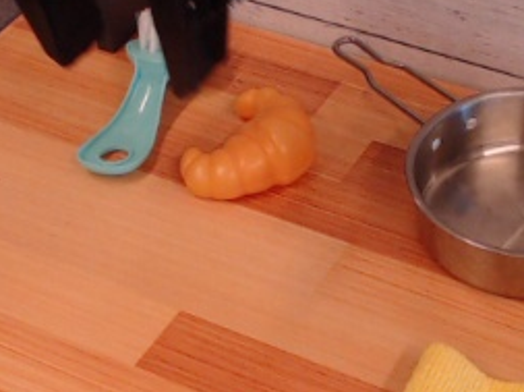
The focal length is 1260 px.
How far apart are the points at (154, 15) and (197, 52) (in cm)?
2.8
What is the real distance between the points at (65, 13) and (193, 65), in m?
0.063
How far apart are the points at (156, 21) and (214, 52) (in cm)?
3.6
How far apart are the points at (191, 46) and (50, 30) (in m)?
0.064
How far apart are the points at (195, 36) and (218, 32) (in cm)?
2.5
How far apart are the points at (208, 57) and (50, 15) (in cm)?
6.0
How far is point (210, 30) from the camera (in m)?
0.454
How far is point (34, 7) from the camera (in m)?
0.455
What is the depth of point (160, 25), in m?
0.430
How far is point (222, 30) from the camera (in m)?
0.452
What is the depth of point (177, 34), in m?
0.429
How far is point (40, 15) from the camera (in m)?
0.457
